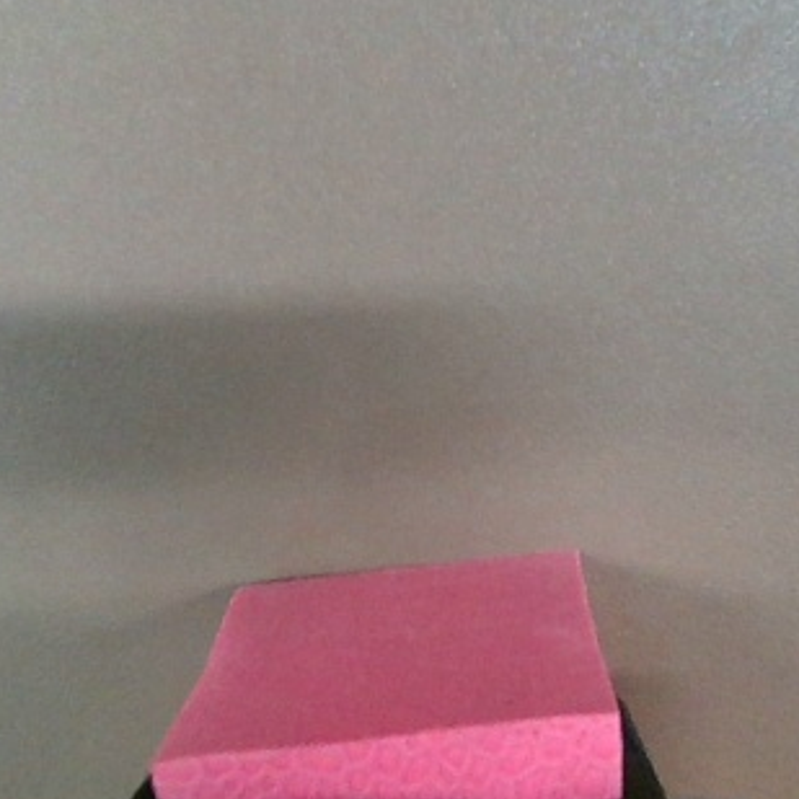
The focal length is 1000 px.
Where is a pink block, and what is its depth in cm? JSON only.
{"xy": [389, 761], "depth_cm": 12.1}
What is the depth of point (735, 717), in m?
0.179
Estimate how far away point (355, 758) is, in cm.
12.1
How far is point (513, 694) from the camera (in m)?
0.127
